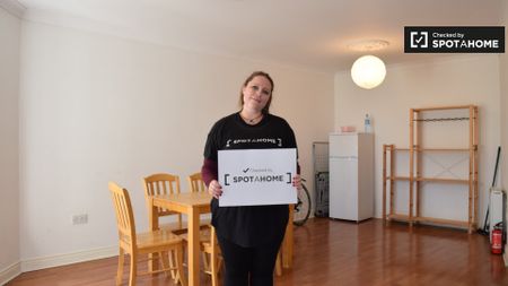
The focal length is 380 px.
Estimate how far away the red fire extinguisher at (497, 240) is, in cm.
388.3
